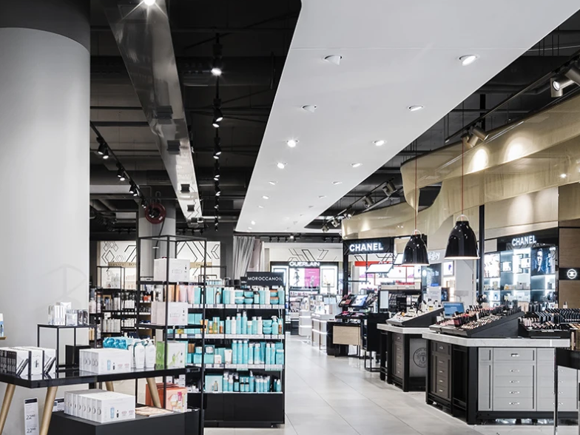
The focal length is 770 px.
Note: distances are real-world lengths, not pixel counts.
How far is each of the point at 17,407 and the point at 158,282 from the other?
193cm

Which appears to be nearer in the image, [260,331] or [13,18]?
[13,18]

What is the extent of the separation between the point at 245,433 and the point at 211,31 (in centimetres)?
428

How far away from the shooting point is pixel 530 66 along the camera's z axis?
9944 millimetres

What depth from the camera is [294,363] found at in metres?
16.3

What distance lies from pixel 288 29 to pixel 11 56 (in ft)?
11.2

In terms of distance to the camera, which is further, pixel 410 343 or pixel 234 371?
pixel 410 343

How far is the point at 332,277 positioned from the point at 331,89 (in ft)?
83.3

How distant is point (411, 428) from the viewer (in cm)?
865

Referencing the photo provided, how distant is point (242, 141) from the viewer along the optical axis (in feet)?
52.2

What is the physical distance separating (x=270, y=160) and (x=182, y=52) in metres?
2.36

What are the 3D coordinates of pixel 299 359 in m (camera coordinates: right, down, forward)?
(0.19, 3.20, 17.45)

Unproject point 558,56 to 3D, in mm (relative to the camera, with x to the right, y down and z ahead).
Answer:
(3274, -1981, 9911)

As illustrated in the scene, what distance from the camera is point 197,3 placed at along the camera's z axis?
8367 millimetres

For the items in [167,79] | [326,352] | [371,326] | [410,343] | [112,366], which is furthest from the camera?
[326,352]

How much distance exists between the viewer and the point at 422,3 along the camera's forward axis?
5.09 meters

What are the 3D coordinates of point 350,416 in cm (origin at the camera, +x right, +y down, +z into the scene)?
(71, 241, 946)

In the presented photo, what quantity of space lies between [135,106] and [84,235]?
615 centimetres

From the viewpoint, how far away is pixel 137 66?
23.7ft

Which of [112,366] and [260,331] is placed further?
[260,331]

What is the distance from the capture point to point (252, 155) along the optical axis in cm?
1680

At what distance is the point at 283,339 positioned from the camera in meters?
8.89

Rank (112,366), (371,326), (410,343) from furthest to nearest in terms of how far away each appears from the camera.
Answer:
(371,326) > (410,343) > (112,366)
